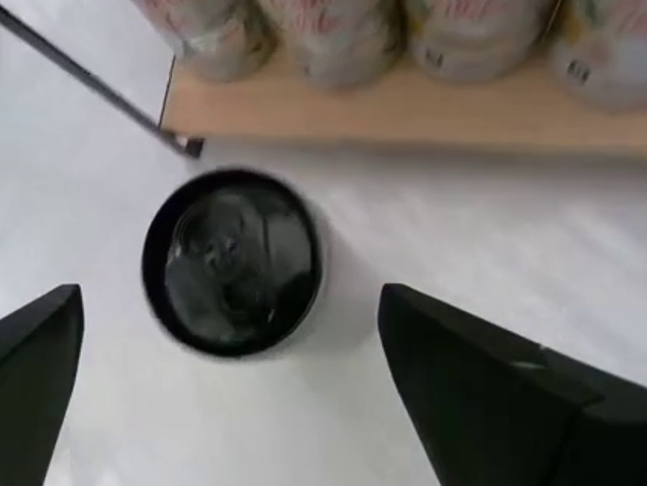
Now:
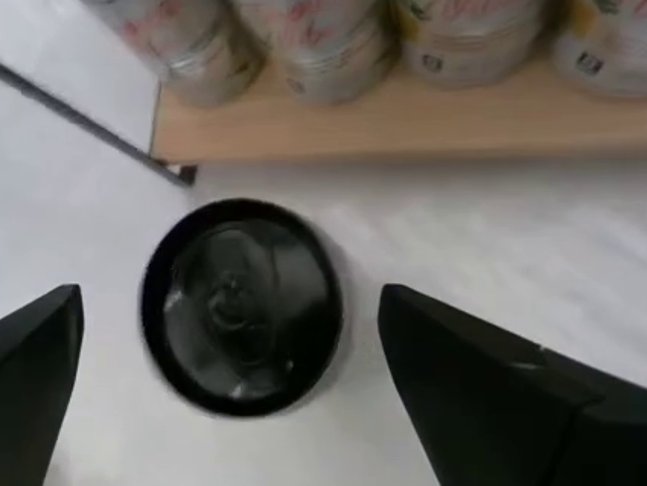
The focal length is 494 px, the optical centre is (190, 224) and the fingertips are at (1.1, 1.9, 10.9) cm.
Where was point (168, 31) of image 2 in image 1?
[187, 8]
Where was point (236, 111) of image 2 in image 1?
[247, 88]
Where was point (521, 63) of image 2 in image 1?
[518, 65]
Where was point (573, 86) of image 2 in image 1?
[565, 90]
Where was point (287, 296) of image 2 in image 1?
[275, 260]
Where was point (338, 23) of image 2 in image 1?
[348, 15]
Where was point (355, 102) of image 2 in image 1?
[361, 89]
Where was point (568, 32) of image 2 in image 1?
[562, 41]
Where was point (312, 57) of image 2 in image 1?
[322, 43]
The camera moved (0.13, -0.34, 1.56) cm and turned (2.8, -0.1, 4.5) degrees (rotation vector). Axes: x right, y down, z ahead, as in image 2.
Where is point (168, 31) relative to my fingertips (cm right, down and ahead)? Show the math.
In image 1: (187, 8)
Lens distortion: small
With the camera's turn undone = (187, 8) rotated by (-2.8, 0.1, -4.5) degrees = (172, 37)
Disparity in y = 37 - 31 = 6 px, too small to triangulate
Depth: about 20.3 cm
Right of the camera = (x - centre x) * depth / focal length = (168 - 190) * 20.3 / 494 = -0.9 cm
Down from the camera = (y - centre y) * depth / focal length = (31 - 224) * 20.3 / 494 = -7.9 cm
From the fingertips = (right, down, depth) - fingertips = (-0.9, -7.9, 20.3) - (1.1, 1.9, 10.9) = (-2.0, -9.8, 9.4) cm
If I closed now, would that point be between the fingertips? no
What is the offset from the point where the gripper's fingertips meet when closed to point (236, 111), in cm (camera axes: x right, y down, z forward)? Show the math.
In image 1: (247, 88)
Lens distortion: small
With the camera's turn undone = (247, 88) rotated by (-2.8, 0.1, -4.5) degrees = (237, 110)
Disparity in x = 237 - 236 = 1 px, too small to triangulate
Depth: about 26.1 cm
Right of the camera = (x - centre x) * depth / focal length = (236 - 190) * 26.1 / 494 = 2.4 cm
Down from the camera = (y - centre y) * depth / focal length = (111 - 224) * 26.1 / 494 = -6.0 cm
From the fingertips = (right, down, depth) - fingertips = (2.4, -6.0, 26.1) - (1.1, 1.9, 10.9) = (1.3, -7.9, 15.2) cm
If I closed now, would that point be between the fingertips? no
